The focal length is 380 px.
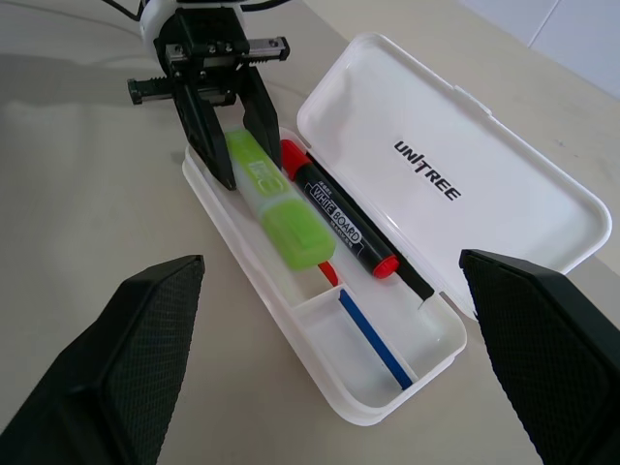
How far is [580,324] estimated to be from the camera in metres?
0.061

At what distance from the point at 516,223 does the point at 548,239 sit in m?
0.018

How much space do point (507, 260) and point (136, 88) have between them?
0.741ft

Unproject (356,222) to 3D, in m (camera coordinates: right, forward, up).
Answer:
(0.034, 0.250, 0.006)

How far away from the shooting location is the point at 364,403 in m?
0.188

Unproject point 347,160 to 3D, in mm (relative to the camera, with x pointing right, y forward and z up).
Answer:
(30, 268, 50)

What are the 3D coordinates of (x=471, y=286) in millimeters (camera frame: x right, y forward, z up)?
(43, 98, -14)

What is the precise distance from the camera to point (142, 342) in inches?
2.57

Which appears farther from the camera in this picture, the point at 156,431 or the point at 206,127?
the point at 206,127

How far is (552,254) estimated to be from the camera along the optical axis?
205 millimetres

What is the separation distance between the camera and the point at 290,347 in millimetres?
207

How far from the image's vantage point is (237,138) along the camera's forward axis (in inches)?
9.77

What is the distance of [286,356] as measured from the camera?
0.668ft

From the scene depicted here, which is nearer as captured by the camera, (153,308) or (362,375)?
(153,308)

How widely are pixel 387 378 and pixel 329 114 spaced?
0.173 metres

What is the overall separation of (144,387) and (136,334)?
1.0 cm

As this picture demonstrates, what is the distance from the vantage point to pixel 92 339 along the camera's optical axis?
0.061m

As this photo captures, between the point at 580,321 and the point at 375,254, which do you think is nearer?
the point at 580,321

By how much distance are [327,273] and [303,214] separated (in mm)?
43

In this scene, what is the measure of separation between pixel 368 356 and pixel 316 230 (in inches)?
3.01

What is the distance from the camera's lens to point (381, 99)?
251 millimetres
